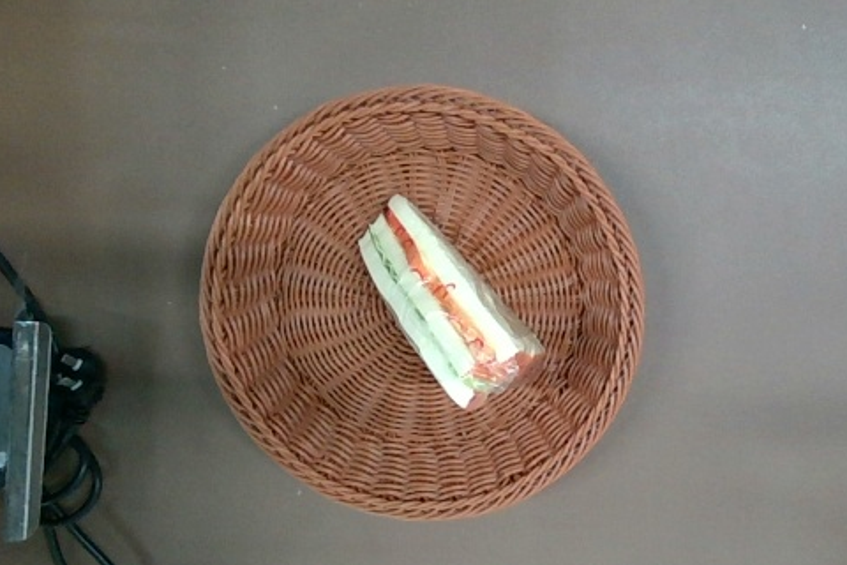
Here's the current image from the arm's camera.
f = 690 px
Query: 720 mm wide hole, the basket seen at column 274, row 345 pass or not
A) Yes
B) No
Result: A
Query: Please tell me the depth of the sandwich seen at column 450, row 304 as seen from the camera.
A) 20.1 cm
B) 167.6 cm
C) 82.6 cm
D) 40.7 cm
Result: D
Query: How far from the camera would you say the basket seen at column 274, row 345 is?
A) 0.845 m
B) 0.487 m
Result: B
